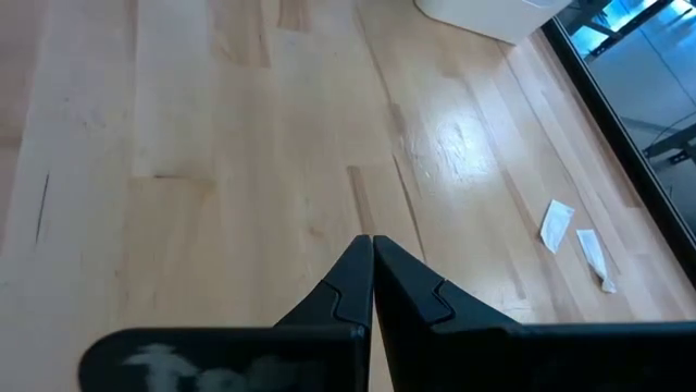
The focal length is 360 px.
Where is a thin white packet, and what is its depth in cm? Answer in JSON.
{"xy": [588, 239], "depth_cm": 34.1}
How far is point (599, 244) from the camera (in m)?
0.34
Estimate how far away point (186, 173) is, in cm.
19.8
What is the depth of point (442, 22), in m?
0.41
